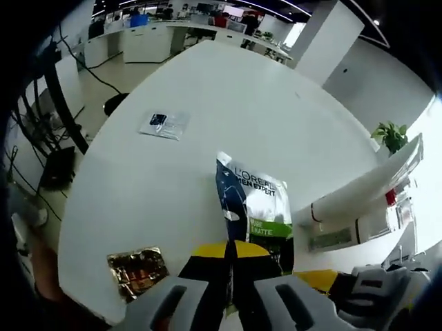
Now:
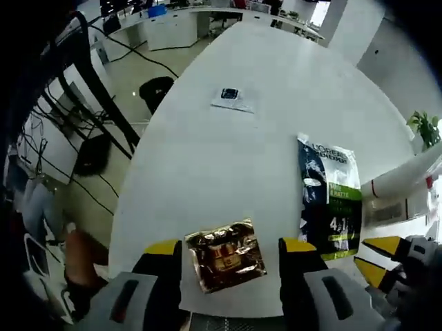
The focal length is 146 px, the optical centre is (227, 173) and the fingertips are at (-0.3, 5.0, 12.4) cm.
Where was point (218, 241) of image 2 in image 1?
[133, 264]
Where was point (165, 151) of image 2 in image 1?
[95, 176]
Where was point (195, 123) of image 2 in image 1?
[122, 150]
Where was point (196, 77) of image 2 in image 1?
[136, 101]
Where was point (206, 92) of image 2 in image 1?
[139, 117]
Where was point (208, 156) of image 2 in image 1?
[127, 183]
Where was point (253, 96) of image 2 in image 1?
[182, 121]
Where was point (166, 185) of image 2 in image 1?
[94, 209]
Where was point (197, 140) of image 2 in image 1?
[121, 167]
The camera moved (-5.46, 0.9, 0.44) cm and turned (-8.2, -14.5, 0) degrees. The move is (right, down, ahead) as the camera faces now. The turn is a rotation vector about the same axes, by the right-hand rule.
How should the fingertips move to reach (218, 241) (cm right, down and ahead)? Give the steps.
Same point in image 1: (133, 264)
Lens distortion: too large to triangulate
Estimated depth ≈ 12.4 cm
Right of the camera ≈ -0.8 cm
Down from the camera ≈ 6.2 cm
From the fingertips = (right, down, depth) − fingertips = (-0.8, 6.2, 12.4) − (-0.3, 5.0, 12.4) = (-0.5, 1.2, 0.0) cm
If I closed now, would that point be between the fingertips? maybe
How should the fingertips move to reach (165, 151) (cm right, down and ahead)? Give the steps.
Same point in image 1: (95, 176)
Lens distortion: too large to triangulate
Estimated depth ≈ 15.3 cm
Right of the camera ≈ -7.0 cm
Down from the camera ≈ -2.6 cm
From the fingertips = (right, down, depth) − fingertips = (-7.0, -2.6, 15.3) − (-0.3, 5.0, 12.4) = (-6.7, -7.6, 2.9) cm
If I closed now, would that point be between the fingertips? no
